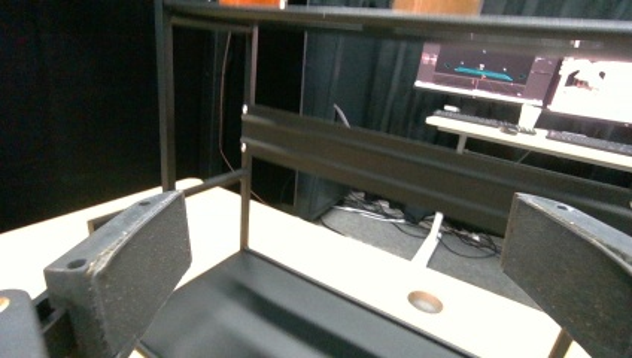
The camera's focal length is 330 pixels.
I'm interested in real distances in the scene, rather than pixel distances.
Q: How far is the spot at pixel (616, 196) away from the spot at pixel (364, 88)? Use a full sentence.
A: The actual distance between the spot at pixel (616, 196) and the spot at pixel (364, 88) is close to 76.0in.
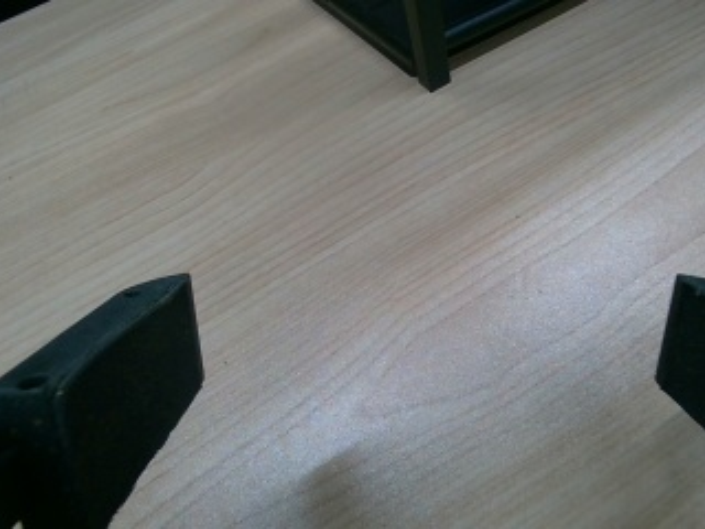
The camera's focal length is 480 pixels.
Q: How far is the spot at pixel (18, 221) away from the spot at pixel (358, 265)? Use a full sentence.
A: The actual distance between the spot at pixel (18, 221) and the spot at pixel (358, 265) is close to 6.9in.
